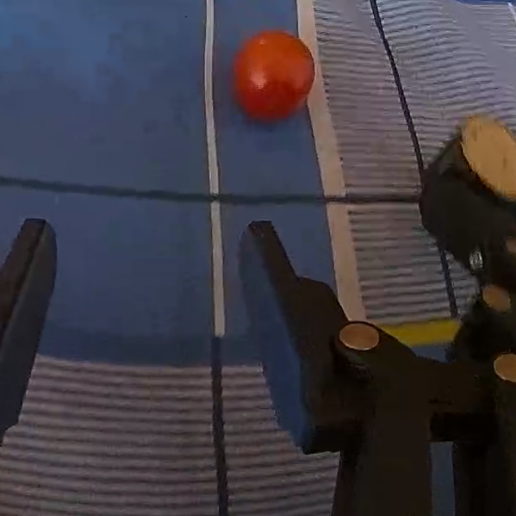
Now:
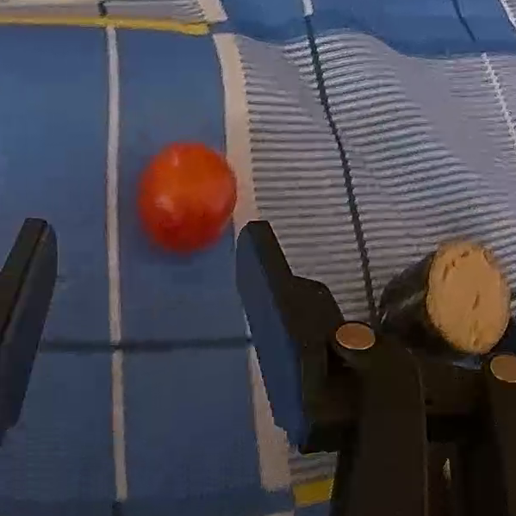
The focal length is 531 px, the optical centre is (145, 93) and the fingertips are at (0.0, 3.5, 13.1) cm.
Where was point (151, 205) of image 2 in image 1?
[244, 80]
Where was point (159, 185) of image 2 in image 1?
[251, 64]
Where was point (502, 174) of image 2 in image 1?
out of view
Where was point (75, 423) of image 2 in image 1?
[175, 266]
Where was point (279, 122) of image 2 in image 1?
[341, 35]
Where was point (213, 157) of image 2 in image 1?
[296, 42]
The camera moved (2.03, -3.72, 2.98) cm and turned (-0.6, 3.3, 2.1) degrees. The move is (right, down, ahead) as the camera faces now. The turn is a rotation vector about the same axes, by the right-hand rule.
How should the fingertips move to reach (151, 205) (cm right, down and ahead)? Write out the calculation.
Same point in image 1: (244, 80)
Lens distortion: small
With the camera's turn undone = (244, 80) rotated by (0.6, -3.3, -2.1) degrees = (212, 72)
Disparity in y = 72 − 205 = -133 px
Pixels from centre = 72 − 93 = -21 px
Depth = (focal length × move down − pixels from centre × move ahead) ÷ disparity = (531 × (-3.72) − (-21) × 2.98) ÷ (-133) = (-1975.32 − (-62.58)) ÷ (-133) = -1912.74 ÷ (-133) = 14.4 cm
Right of the camera = (x − centre x) × depth ÷ focal length = (151 − 145) × 14.4 ÷ 531 = 0.2 cm
Down from the camera = (y − centre y) × depth ÷ focal length = (205 − 93) × 14.4 ÷ 531 = 3.0 cm
Offset = (right, down, depth) − fingertips = (0.2, 3.0, 14.4) − (0.0, 3.5, 13.1) = (0.2, -0.5, 1.3) cm
Between the fingers? maybe
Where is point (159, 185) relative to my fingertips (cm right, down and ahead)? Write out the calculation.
Same point in image 1: (251, 64)
Lens distortion: small
With the camera's turn undone = (251, 64) rotated by (0.6, -3.3, -2.1) degrees = (218, 55)
Disparity in y = 55 − 185 = -130 px
Pixels from centre = 55 − 93 = -38 px
Depth = (focal length × move down − pixels from centre × move ahead) ÷ disparity = (531 × (-3.72) − (-38) × 2.98) ÷ (-130) = (-1975.32 − (-113.24)) ÷ (-130) = -1862.08 ÷ (-130) = 14.3 cm
Right of the camera = (x − centre x) × depth ÷ focal length = (159 − 145) × 14.3 ÷ 531 = 0.4 cm
Down from the camera = (y − centre y) × depth ÷ focal length = (185 − 93) × 14.3 ÷ 531 = 2.5 cm
Offset = (right, down, depth) − fingertips = (0.4, 2.5, 14.3) − (0.0, 3.5, 13.1) = (0.4, -1.0, 1.2) cm
Between the fingers? no
